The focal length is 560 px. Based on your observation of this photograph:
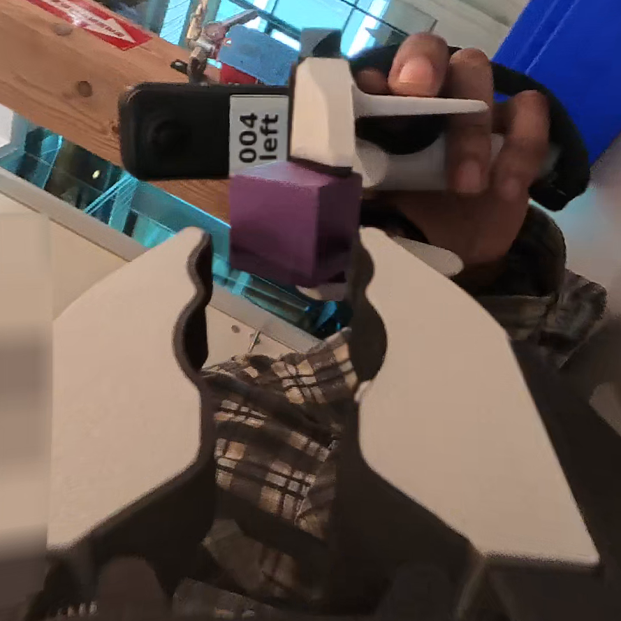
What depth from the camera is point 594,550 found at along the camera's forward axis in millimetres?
67

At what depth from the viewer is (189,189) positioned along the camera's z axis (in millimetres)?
965

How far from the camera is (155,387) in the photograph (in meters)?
0.082

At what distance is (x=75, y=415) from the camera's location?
7.7cm
